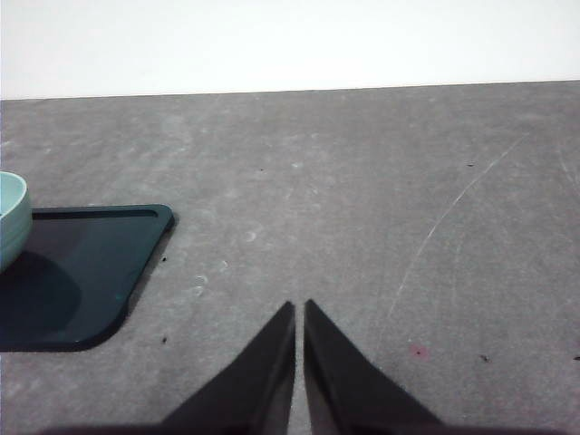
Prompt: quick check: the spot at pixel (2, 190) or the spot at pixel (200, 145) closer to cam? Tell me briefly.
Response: The spot at pixel (2, 190) is nearer the lens.

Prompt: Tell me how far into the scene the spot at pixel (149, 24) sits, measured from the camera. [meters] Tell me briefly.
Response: Roughly 0.638 meters from the viewpoint.

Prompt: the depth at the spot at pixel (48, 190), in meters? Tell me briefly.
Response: 0.438 meters from the camera.

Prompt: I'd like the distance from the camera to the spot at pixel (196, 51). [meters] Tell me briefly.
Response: Roughly 0.656 meters from the viewpoint.

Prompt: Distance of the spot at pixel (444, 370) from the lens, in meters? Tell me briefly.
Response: Somewhere near 0.233 meters.

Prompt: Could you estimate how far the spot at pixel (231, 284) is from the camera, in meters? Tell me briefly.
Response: Looks like 0.302 meters.

